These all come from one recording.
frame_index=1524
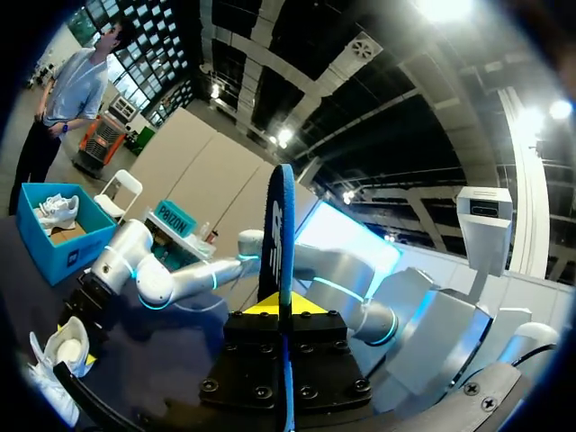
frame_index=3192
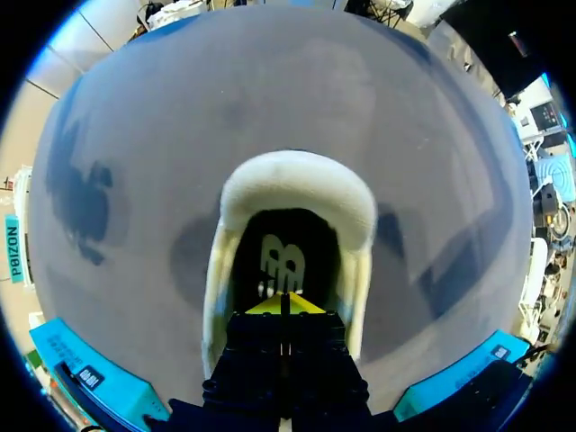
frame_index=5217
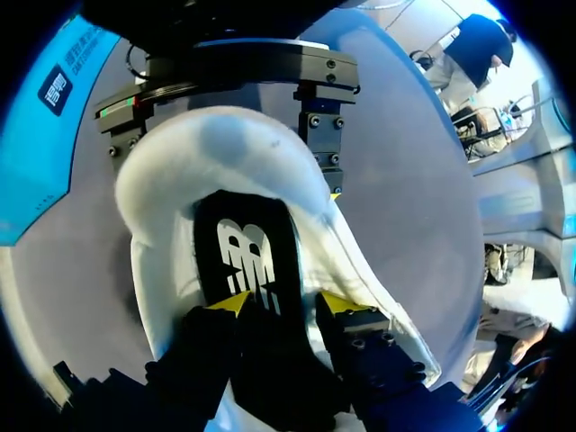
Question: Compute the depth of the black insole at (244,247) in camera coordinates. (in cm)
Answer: 10 centimeters.

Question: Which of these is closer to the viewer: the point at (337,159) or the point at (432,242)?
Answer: The point at (337,159).

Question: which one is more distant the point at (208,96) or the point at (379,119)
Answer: The point at (379,119).

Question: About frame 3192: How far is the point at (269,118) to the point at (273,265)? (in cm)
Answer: 13 centimeters.

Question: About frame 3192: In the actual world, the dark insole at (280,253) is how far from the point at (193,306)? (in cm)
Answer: 12 centimeters.

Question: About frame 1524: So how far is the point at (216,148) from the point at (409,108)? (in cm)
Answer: 391 centimeters.

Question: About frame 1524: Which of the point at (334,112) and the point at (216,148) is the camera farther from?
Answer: The point at (334,112).

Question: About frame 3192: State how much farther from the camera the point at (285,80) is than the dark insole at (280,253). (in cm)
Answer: 5 centimeters.

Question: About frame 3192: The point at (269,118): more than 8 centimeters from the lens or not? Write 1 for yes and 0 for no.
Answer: 1

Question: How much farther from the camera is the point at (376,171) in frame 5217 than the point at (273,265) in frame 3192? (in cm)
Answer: 6 centimeters.

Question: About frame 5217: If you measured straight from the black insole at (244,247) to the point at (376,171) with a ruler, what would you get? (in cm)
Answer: 15 centimeters.

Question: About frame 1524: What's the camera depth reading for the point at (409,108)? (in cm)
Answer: 294 centimeters.

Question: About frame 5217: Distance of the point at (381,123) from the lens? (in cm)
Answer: 19 centimeters.

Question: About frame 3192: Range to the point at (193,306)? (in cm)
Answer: 16 centimeters.

